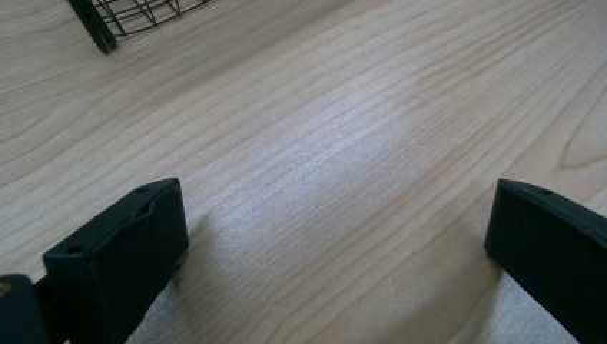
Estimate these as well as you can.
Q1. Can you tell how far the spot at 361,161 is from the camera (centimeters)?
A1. Approx. 11.0 cm.

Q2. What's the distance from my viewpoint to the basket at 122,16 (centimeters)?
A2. Approx. 14.3 cm.

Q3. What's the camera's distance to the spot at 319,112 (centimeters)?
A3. Approx. 11.9 cm.

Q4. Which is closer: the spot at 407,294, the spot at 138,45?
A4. The spot at 407,294.

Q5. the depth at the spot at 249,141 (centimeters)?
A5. Approx. 11.4 cm.

